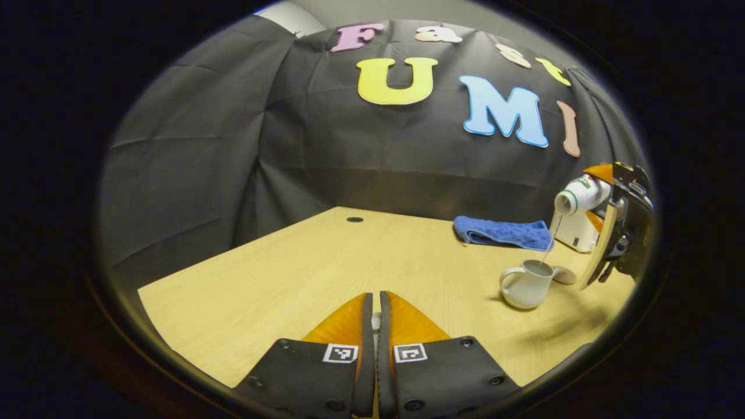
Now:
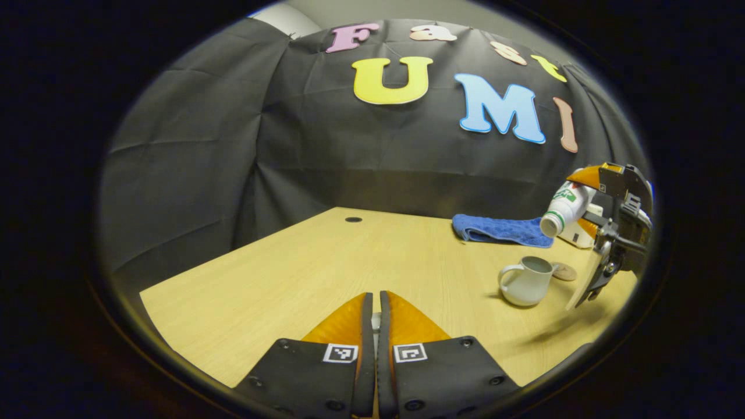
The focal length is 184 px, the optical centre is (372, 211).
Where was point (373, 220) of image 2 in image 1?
[375, 221]
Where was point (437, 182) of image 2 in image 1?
[439, 184]
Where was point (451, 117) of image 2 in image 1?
[455, 118]
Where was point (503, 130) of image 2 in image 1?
[506, 133]
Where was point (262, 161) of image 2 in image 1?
[264, 159]
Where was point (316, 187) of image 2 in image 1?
[318, 186]
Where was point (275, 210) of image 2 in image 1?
[276, 209]
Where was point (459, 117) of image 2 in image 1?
[463, 119]
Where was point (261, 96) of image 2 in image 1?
[265, 94]
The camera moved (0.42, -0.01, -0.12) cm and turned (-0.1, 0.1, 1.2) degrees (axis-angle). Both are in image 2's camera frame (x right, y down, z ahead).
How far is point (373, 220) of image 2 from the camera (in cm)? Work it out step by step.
Same point in image 1: (375, 221)
Lens distortion: small
Corrected for the turn = (375, 221) rotated by (0.1, -0.1, -1.2) degrees = (375, 221)
Shift in x = 375 - 373 = 2 px, too small to triangulate
Depth ~ 64.8 cm
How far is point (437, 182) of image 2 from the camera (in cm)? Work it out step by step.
Same point in image 1: (439, 184)
Lens distortion: small
Corrected for the turn = (439, 184) rotated by (0.1, -0.1, -1.2) degrees = (438, 182)
Shift in x = 438 - 437 = 1 px, too small to triangulate
Depth ~ 64.7 cm
